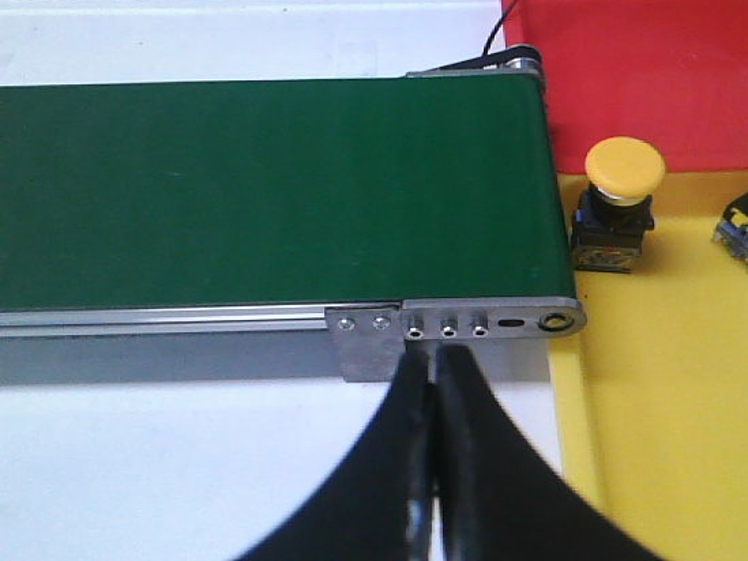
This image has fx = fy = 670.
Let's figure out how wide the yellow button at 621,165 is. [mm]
about 36mm
